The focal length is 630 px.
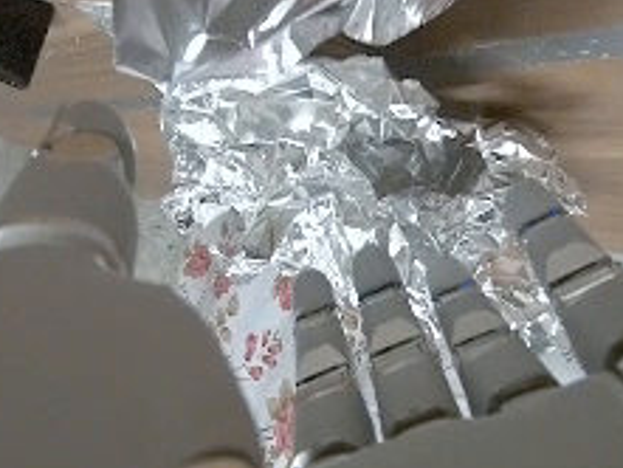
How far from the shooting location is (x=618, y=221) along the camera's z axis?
405 millimetres

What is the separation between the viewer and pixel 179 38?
0.168m

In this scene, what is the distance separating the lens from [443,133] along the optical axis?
28.8 centimetres

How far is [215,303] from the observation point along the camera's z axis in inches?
32.42

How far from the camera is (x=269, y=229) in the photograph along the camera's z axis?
271mm

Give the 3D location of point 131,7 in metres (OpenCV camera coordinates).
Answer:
(-0.044, -0.051, 0.160)

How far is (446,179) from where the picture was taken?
315 mm

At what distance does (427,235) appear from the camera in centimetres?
28.6

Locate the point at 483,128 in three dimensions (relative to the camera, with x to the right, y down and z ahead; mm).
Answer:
(81, -45, 296)

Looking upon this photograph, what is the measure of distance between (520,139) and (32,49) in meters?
0.266

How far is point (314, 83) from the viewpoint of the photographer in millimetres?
329

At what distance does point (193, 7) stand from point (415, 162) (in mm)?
183

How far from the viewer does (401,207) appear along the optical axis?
1.022 ft

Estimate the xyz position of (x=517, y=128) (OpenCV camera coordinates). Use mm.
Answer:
(103, -47, 312)
